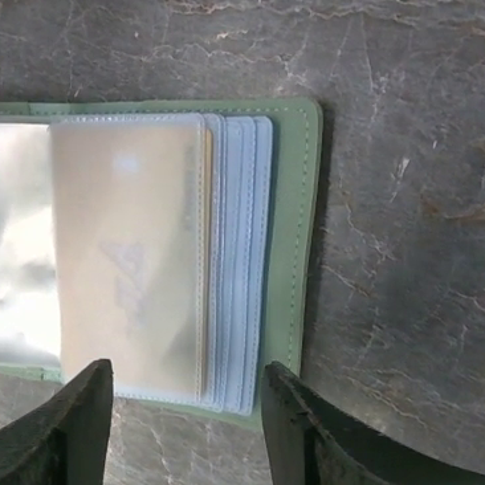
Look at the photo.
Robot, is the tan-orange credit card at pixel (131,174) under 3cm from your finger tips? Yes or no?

No

